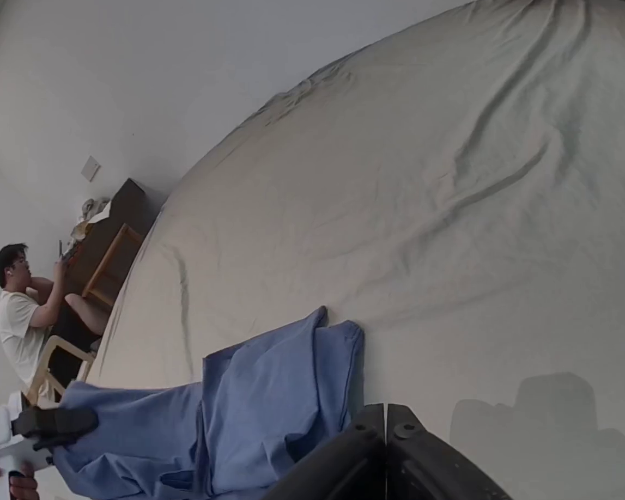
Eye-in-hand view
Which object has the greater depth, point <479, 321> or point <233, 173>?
Point <233, 173>

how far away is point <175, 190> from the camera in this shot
59.9 in

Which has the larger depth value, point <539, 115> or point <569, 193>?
Point <539, 115>

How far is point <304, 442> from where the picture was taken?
8.4 in

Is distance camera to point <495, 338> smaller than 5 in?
No

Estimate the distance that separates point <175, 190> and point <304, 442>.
61.2 in

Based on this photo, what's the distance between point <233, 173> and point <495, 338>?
34.3 in

